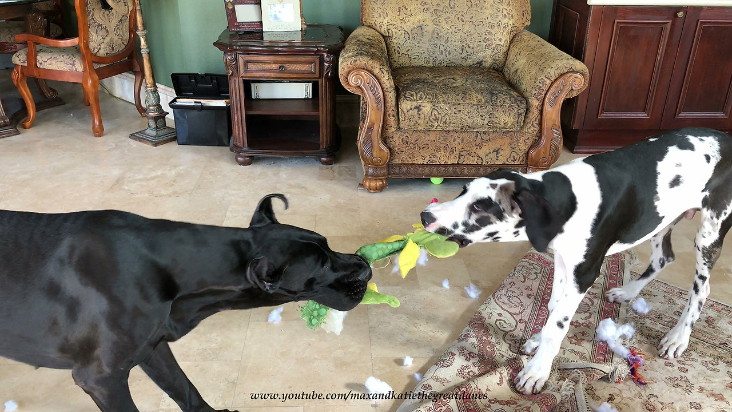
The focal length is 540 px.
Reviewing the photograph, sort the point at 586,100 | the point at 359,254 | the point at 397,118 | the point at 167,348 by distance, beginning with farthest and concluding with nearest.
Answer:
the point at 586,100 → the point at 397,118 → the point at 359,254 → the point at 167,348

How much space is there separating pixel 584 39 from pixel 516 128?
0.94m

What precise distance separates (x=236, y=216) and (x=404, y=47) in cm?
159

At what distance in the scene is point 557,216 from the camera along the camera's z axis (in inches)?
57.6

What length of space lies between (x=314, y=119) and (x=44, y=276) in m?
2.92

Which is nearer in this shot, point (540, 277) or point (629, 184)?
point (629, 184)

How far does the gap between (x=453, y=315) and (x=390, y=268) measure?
43 cm

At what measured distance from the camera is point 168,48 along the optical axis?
4.18 metres

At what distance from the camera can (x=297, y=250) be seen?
1.29 m

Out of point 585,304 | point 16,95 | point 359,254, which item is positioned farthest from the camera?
point 16,95

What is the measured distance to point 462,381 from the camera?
1.83 m

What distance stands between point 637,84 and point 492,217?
2.66 meters

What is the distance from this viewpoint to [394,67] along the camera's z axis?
3.56m

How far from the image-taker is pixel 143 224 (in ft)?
4.34

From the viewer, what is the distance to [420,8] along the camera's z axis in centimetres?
351

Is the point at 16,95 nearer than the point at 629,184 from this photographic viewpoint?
No

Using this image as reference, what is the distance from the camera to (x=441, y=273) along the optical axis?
97.9 inches

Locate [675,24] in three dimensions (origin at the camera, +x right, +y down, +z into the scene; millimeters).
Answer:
(1982, -1161, 3459)

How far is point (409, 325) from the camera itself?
215cm

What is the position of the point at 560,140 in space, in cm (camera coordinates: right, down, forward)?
(113, -38, 312)

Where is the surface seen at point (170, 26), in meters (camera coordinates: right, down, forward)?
(-1.48, -1.36, 4.09)

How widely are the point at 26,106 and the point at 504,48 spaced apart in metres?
3.91

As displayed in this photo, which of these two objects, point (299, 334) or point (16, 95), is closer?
point (299, 334)
